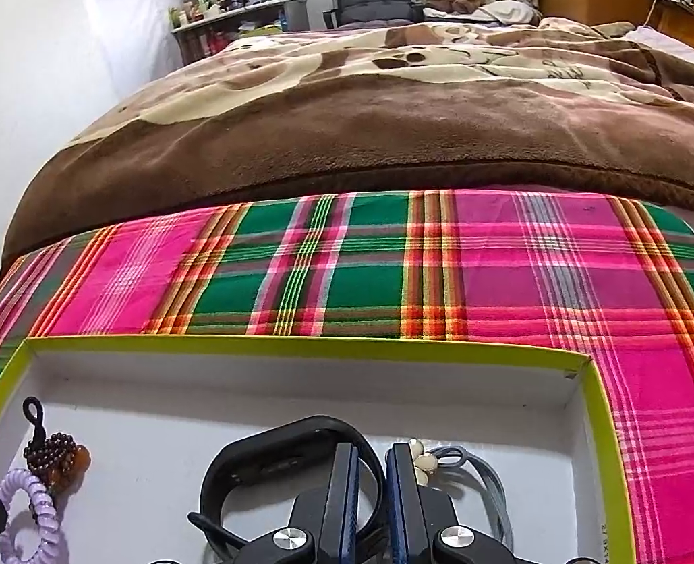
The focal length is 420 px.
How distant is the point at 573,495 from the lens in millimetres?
115

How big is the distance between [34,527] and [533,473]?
0.220 metres

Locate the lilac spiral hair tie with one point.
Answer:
(35, 533)

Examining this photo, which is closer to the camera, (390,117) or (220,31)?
(390,117)

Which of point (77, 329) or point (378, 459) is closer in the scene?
point (378, 459)

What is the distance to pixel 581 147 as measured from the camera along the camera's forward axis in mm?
513

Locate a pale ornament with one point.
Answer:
(422, 460)

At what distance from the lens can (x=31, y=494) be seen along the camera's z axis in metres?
0.121

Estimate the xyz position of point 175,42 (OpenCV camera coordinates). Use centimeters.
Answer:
(-106.3, -153.3, 212.2)

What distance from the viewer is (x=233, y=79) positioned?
0.799 m

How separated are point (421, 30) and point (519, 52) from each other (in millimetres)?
395

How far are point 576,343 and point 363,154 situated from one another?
1.457ft

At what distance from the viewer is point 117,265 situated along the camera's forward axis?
0.917 feet

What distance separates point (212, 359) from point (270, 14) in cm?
263.0

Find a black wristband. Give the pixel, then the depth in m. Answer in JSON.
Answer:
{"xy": [272, 450], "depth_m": 0.131}

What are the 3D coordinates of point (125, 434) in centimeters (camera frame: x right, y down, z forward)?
(-10.4, 6.6, 16.3)

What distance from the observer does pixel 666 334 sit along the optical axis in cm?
16.0

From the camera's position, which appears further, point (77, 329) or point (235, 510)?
point (77, 329)

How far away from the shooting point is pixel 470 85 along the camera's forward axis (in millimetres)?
681

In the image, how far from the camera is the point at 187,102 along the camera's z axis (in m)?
0.732
